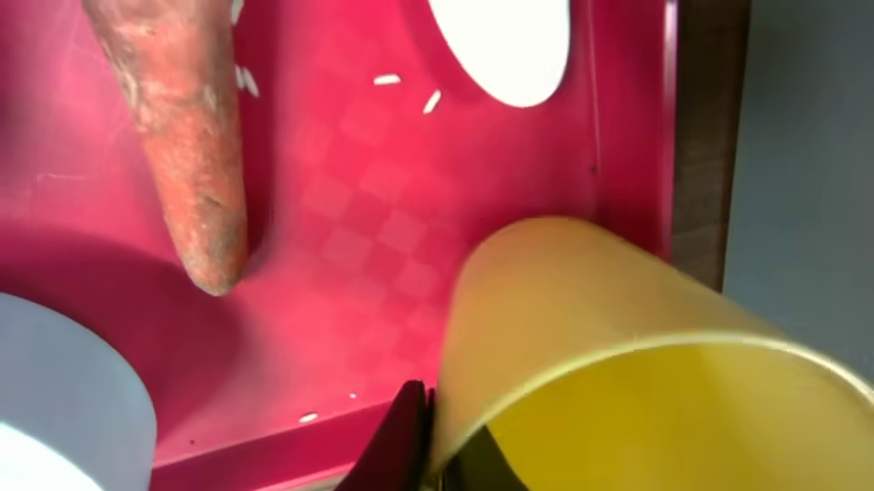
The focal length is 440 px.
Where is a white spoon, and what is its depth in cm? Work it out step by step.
Pixel: (499, 49)
Opposite edges: (454, 53), (567, 53)
Span in pixels = 567 - 454 = 113 px
Physical span ≈ 2.8 cm
Distance = focal length * physical span / span in pixels = 440 * 2.8 / 113 = 10.9 cm
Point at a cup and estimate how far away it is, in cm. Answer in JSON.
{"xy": [616, 368], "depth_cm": 12.5}
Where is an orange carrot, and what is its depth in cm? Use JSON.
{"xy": [185, 137], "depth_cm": 9.6}
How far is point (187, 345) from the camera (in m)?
0.14
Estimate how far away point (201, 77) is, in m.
0.09
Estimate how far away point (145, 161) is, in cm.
11.6
